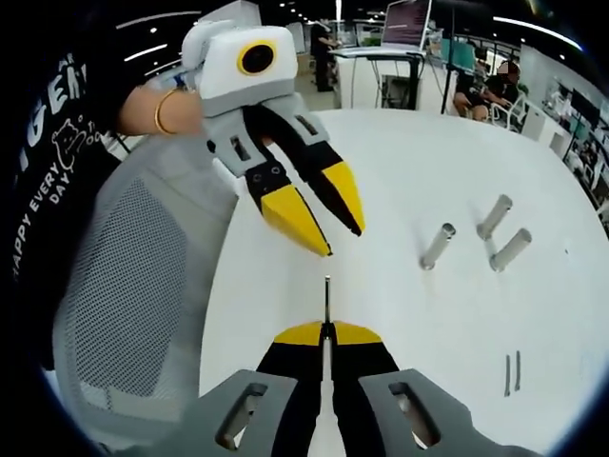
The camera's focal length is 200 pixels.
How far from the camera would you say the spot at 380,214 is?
239mm
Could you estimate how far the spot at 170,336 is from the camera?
188mm
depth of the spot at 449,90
1292mm
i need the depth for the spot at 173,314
201mm
